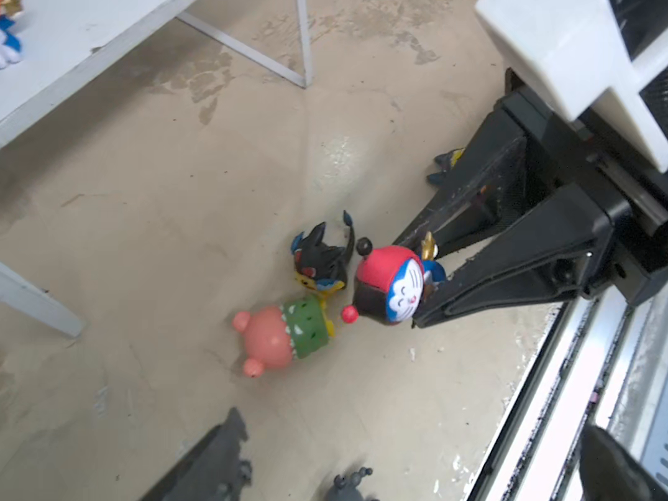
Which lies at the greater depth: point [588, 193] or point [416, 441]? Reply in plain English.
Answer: The more distant is point [416, 441].
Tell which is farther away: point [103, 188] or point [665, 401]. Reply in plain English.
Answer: Probably point [103, 188].
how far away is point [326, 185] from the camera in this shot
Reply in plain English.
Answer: Its depth is about 0.400 m.
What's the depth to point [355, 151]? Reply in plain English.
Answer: 0.415 m or so.
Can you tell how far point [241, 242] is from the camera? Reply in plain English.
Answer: Around 0.381 m.
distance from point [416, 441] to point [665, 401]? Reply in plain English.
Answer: 0.209 m
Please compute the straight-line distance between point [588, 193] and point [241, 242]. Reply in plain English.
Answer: About 0.298 m apart.
